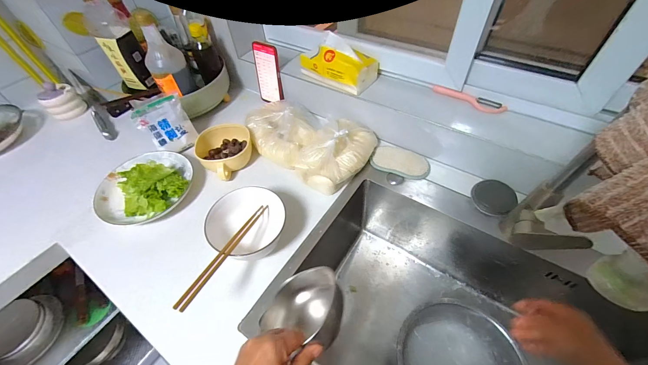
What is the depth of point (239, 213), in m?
0.501
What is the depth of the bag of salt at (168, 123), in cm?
66.7
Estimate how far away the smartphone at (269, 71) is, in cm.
75.4
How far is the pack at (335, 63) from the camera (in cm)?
67.1
